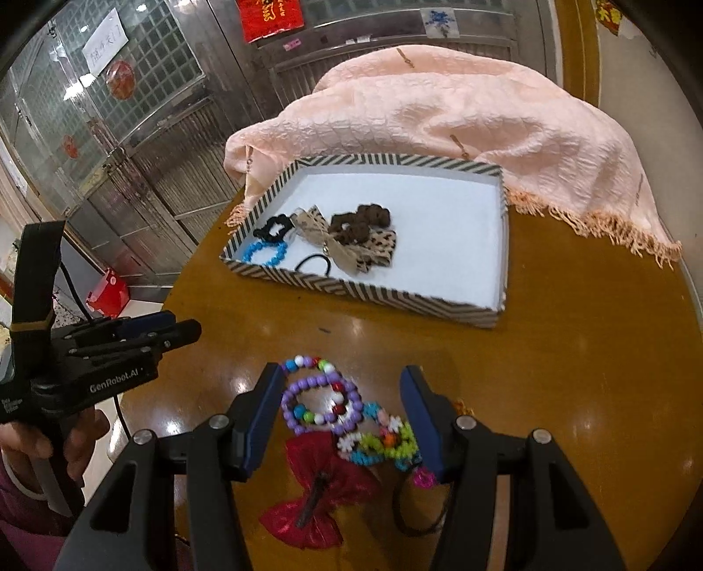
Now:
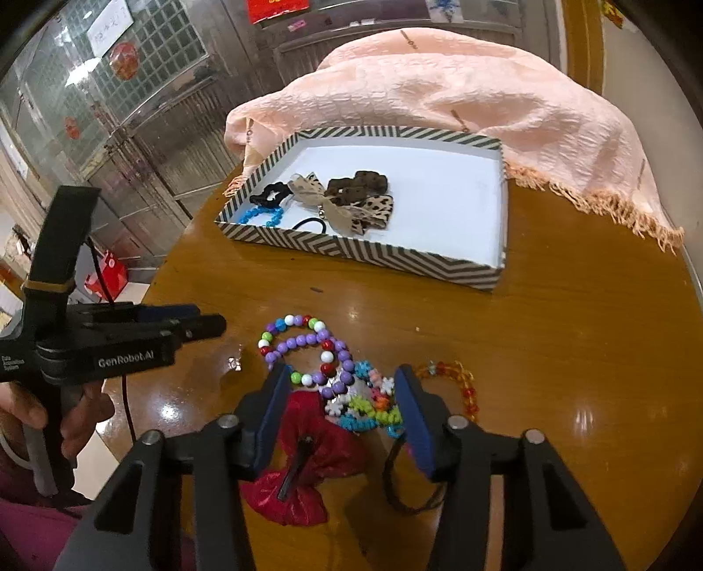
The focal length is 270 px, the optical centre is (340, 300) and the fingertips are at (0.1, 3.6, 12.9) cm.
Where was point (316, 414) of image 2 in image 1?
[330, 451]
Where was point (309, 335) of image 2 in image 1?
[320, 376]
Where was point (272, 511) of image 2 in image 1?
[291, 537]
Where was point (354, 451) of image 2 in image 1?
[366, 484]
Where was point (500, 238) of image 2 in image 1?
[501, 277]
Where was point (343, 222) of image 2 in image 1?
[348, 262]
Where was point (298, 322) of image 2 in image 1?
[307, 363]
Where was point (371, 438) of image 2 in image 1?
[381, 472]
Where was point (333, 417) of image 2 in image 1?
[345, 454]
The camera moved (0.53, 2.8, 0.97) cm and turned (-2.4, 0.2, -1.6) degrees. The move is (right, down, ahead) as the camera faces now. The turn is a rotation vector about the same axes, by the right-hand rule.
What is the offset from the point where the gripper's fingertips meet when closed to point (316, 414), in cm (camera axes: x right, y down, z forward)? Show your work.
Same point in image 1: (330, 451)
Lens distortion: too large to triangulate
Depth by eye ~ 17.7 cm
Right of the camera ~ -1.7 cm
Down from the camera ~ 8.0 cm
From the fingertips = (right, down, depth) - fingertips = (-1.7, 8.0, 17.7) - (0.1, 3.6, 12.9) = (-1.8, 4.4, 4.8) cm
Between the fingers? no
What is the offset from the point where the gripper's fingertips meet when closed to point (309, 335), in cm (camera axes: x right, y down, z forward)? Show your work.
Same point in image 1: (320, 376)
Lens distortion: too large to triangulate
Depth by eye ~ 22.3 cm
Right of the camera = (x - centre x) * depth / focal length = (309 - 340) * 22.3 / 270 = -2.6 cm
Down from the camera = (y - centre y) * depth / focal length = (335 - 300) * 22.3 / 270 = 2.9 cm
From the fingertips = (right, down, depth) - fingertips = (-2.6, 2.9, 22.3) - (0.1, 3.6, 12.9) = (-2.7, -0.7, 9.4) cm
Between the fingers? no
